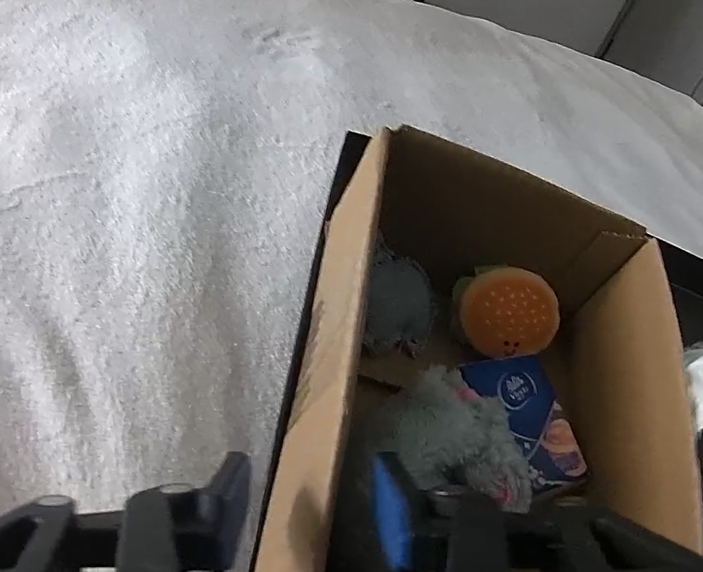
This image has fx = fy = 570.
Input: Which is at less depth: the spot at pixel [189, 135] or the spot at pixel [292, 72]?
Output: the spot at pixel [189, 135]
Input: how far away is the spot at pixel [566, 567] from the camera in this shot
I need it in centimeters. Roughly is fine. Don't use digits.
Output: seven centimetres
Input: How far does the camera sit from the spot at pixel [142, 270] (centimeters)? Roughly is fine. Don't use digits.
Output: twenty-seven centimetres
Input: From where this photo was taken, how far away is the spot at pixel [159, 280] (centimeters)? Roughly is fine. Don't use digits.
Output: twenty-seven centimetres
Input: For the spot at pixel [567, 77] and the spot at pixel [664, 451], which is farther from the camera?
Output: the spot at pixel [567, 77]
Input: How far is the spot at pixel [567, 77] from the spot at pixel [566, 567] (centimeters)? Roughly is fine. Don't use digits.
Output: sixty-one centimetres
